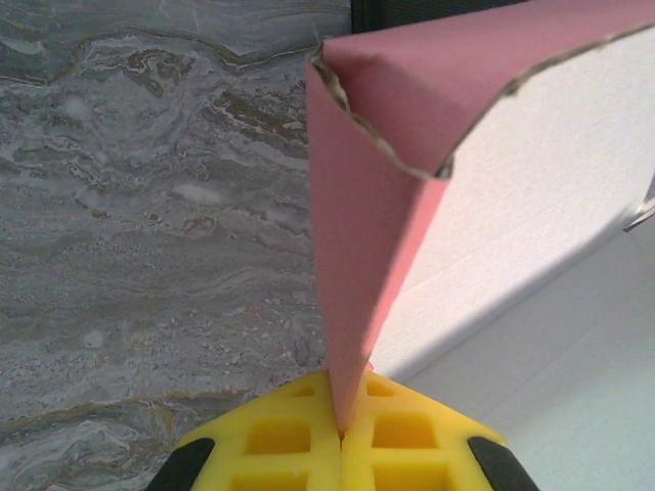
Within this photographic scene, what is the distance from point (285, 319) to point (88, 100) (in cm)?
21.9

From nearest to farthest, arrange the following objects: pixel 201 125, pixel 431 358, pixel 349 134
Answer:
pixel 349 134, pixel 431 358, pixel 201 125

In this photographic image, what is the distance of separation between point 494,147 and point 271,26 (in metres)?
0.33

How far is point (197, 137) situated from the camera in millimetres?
302

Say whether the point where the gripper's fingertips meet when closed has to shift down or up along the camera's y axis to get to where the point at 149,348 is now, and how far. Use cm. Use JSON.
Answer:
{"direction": "down", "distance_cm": 2.6}

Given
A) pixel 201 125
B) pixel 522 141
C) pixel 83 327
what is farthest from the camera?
pixel 201 125

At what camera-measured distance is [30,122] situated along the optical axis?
27.8 cm

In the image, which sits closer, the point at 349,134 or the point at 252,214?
the point at 349,134

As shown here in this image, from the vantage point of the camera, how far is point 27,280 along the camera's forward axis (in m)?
0.24

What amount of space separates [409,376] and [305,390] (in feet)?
0.29

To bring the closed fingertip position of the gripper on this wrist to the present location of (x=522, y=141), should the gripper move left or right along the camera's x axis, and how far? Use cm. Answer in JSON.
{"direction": "right", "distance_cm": 5.1}

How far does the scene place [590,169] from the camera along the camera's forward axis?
0.478 ft

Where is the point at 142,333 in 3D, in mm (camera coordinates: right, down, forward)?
(-115, 53, 241)

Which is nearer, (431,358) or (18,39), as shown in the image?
(431,358)

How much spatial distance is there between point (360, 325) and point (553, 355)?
151 mm

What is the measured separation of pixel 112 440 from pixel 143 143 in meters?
0.20

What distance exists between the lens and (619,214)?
195mm

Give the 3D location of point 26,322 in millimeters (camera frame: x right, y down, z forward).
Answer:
(-177, 44, 230)

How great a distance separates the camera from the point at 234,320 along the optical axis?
0.26 m

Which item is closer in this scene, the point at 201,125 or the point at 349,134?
the point at 349,134

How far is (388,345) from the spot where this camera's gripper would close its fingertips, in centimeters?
4.0

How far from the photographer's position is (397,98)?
57 mm

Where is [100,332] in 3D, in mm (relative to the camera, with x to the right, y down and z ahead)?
(-138, 52, 236)

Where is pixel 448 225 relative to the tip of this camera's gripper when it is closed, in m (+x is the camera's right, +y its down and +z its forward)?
(0.031, -0.041, 0.019)

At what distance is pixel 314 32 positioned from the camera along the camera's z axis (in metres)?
0.38

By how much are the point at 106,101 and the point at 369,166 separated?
316mm

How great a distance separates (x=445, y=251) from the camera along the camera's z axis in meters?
0.12
